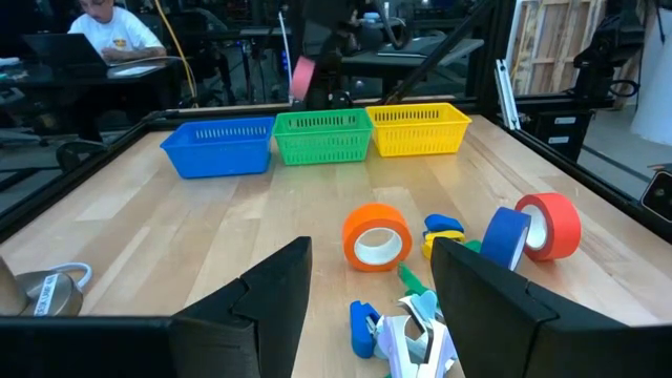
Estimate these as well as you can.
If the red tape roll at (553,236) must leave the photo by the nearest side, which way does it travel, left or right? right
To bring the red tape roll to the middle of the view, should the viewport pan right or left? right
